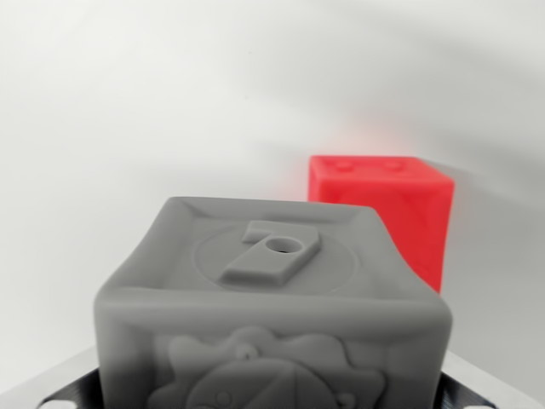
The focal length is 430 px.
Point (70, 103) is further than point (320, 196) by how much (inches)? Digits only. -> 1.6
Point (95, 169) is further than point (289, 382) by how much (inches)? Digits only. -> 5.9
Point (515, 336) is further than point (343, 158) by how much (inches)? Digits only. -> 1.5
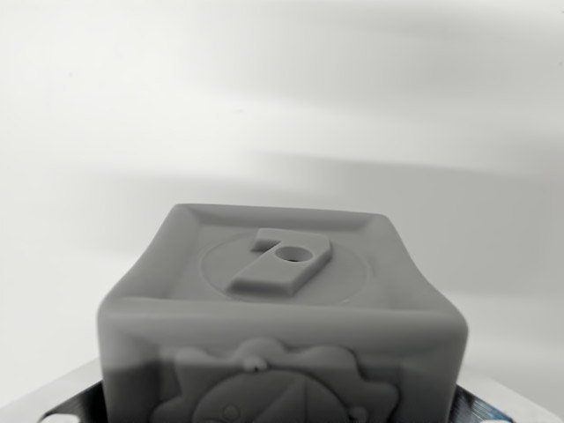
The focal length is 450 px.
Point (545, 182) is further than point (273, 221) by how much (inches)? Digits only. -> 3.6
